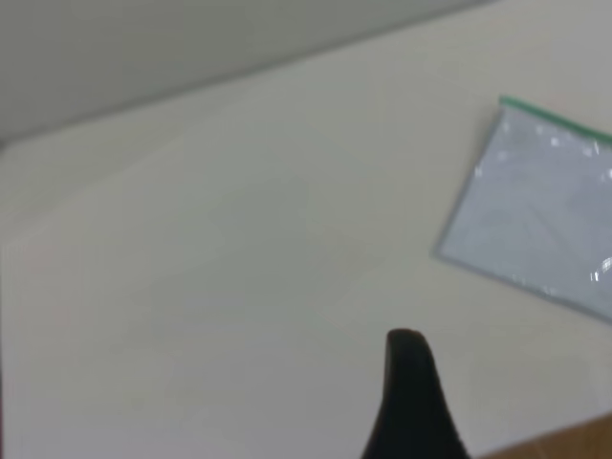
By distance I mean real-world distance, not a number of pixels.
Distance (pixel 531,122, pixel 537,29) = 168 mm
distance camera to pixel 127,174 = 764 mm
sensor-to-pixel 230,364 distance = 633 mm
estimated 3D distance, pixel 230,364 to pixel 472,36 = 554 mm
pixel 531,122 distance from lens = 742 mm
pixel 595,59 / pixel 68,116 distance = 713 mm
